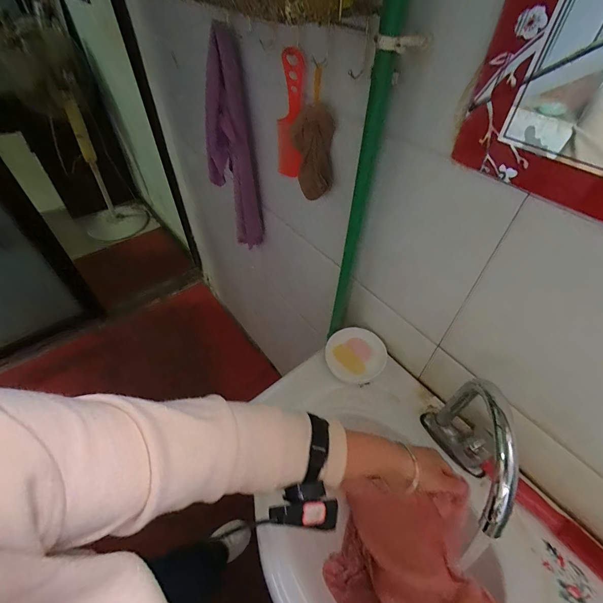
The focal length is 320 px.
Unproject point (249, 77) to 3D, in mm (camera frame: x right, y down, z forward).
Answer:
(-104, -448, 645)

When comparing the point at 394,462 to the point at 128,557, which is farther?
the point at 394,462

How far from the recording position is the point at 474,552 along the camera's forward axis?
1.238 feet

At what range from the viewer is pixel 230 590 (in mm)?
1054

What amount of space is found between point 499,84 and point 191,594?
1465 millimetres

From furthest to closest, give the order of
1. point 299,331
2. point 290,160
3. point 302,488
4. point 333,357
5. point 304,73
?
1. point 299,331
2. point 333,357
3. point 290,160
4. point 304,73
5. point 302,488

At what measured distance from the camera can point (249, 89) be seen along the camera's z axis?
26.54 inches

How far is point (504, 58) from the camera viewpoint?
313 millimetres

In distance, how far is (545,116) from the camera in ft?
4.16

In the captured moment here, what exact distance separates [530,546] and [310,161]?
0.72 meters

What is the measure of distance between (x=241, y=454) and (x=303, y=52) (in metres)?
0.57

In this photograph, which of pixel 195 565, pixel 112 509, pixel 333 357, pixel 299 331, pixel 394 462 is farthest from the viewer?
pixel 299 331

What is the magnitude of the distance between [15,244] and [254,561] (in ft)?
5.24

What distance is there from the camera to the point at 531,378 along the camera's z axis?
1.774ft

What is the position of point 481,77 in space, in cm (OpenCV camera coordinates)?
(18.5, -23.0, 33.1)

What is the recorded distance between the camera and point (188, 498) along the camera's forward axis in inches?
10.87

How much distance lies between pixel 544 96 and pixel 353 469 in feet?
5.08

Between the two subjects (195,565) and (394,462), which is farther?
(195,565)

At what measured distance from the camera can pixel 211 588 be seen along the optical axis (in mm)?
1049

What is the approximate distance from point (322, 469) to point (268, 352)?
1510mm

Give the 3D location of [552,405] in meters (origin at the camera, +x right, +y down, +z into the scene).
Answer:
(0.413, 0.171, 0.530)

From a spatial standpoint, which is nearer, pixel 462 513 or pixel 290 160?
pixel 462 513

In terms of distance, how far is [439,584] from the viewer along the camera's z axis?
0.39 m
